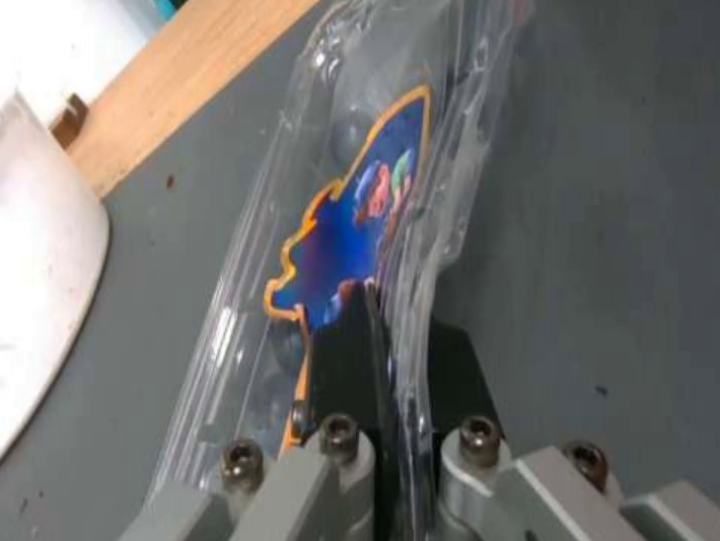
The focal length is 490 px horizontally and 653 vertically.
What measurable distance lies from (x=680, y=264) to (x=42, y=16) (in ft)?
2.086

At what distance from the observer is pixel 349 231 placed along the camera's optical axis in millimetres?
153

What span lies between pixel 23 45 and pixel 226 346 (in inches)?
18.88

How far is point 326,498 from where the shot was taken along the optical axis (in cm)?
7.9

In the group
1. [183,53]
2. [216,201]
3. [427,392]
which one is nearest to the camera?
[427,392]

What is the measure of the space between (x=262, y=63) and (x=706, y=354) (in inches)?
11.03

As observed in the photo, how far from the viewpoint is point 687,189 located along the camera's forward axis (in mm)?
127

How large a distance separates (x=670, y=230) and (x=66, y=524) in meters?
0.243

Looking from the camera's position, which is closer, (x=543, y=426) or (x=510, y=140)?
(x=543, y=426)

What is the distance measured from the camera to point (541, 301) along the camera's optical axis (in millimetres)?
135

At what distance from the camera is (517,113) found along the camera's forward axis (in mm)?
172

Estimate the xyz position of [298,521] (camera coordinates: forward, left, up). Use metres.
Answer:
(0.070, 0.009, -0.028)

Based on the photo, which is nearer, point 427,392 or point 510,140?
point 427,392

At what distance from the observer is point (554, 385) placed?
0.122 m

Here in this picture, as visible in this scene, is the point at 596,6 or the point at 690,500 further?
the point at 596,6

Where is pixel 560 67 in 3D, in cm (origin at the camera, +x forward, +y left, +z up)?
(17.1, -6.8, 5.1)

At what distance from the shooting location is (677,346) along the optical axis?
0.365 ft

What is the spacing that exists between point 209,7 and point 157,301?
0.949ft

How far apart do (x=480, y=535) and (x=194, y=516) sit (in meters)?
0.051

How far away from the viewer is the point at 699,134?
0.132 meters

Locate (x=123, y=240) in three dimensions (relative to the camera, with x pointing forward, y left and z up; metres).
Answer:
(0.321, 0.158, 0.015)

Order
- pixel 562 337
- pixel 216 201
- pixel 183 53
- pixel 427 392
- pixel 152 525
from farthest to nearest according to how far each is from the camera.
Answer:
pixel 183 53 > pixel 216 201 > pixel 562 337 > pixel 427 392 > pixel 152 525

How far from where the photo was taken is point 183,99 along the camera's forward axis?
38.3 cm
